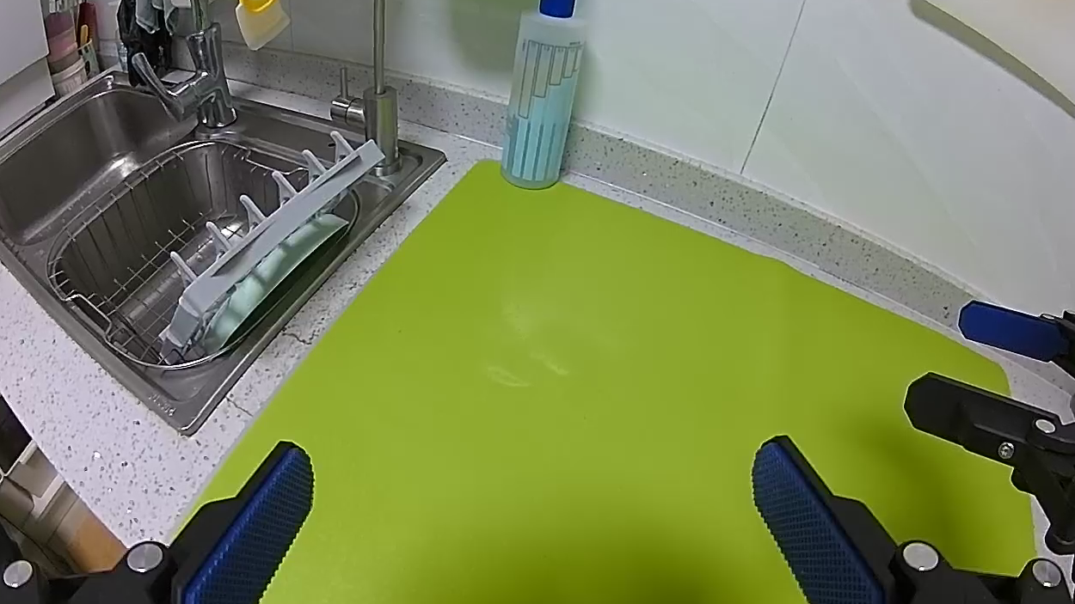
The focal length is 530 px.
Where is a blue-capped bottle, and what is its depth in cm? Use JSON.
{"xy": [547, 94], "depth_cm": 46.8}
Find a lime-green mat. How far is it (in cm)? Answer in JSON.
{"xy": [573, 393], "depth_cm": 38.0}
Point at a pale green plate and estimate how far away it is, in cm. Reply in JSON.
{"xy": [279, 275], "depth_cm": 36.1}
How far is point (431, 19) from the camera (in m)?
0.529
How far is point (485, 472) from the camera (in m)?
0.329
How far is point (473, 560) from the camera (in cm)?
28.7
